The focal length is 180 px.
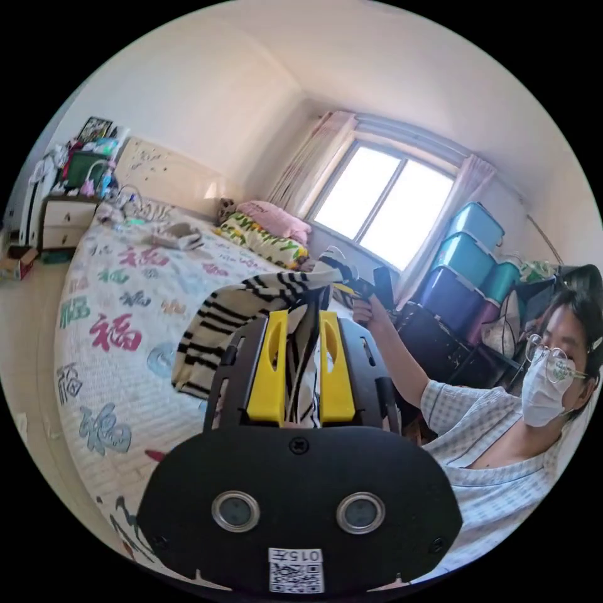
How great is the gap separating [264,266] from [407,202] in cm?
195.6

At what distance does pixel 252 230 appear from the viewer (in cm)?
167.5

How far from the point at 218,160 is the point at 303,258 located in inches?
66.76

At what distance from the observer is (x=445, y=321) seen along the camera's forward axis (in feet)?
3.380

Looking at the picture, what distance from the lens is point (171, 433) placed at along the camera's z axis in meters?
0.162

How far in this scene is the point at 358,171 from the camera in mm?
2004

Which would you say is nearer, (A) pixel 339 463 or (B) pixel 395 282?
(A) pixel 339 463

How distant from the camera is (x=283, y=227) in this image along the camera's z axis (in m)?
1.721

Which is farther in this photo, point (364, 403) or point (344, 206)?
point (344, 206)

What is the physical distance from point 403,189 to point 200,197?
256.7 cm

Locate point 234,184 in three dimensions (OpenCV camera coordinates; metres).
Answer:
(-0.968, -1.669, 1.974)

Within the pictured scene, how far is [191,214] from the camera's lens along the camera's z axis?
165.4cm

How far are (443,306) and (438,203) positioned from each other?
1554 millimetres

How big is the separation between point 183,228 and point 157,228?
0.691 feet

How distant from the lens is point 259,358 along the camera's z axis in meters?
0.083

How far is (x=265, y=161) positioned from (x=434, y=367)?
3.180m

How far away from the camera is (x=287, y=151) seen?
2.060 meters

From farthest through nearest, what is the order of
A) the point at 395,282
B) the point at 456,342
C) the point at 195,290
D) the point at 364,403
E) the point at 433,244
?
the point at 395,282, the point at 433,244, the point at 456,342, the point at 195,290, the point at 364,403

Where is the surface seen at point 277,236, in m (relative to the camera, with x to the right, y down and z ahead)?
(-0.284, -0.717, 1.715)

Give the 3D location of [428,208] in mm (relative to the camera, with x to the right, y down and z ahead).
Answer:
(1537, -1210, 1665)

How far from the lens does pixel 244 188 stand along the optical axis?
212.3cm

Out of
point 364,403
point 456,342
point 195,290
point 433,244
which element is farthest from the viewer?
point 433,244

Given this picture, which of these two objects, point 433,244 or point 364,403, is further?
point 433,244
